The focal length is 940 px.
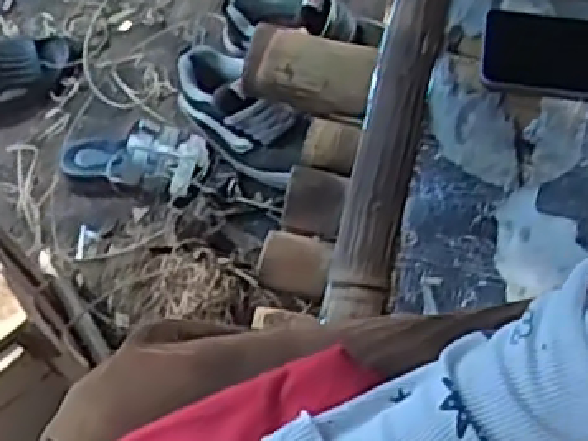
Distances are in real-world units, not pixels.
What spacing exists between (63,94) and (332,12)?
16.58 inches

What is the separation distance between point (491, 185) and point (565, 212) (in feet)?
0.20

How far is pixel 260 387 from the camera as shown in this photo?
0.55 meters

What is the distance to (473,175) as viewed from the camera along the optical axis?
2.338 ft

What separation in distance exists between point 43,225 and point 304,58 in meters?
0.69

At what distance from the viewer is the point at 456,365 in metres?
0.50

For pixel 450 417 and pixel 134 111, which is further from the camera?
pixel 134 111

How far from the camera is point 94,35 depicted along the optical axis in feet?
4.85

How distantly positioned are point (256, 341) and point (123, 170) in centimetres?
70.1

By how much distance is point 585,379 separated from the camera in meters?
0.45

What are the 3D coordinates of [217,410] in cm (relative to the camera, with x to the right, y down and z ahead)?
(-4.4, 11.0, 55.4)

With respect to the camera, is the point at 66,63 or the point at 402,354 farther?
the point at 66,63

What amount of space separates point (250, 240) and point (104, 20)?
51.5cm

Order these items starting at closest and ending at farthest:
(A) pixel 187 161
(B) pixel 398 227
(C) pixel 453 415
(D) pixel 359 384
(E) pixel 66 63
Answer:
(C) pixel 453 415 → (D) pixel 359 384 → (B) pixel 398 227 → (A) pixel 187 161 → (E) pixel 66 63

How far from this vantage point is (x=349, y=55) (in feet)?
2.49

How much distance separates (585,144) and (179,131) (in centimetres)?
70.6

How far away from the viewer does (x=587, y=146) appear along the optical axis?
0.71 meters

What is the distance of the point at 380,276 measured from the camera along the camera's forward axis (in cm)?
68.2

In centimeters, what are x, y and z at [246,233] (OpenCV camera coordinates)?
(-6.0, 1.7, 120.5)

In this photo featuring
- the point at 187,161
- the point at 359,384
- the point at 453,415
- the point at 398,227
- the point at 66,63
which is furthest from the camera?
the point at 66,63

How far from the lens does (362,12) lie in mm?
1355

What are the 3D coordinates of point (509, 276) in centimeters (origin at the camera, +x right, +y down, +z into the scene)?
(15.8, 4.1, 68.4)

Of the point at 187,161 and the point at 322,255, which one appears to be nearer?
the point at 322,255
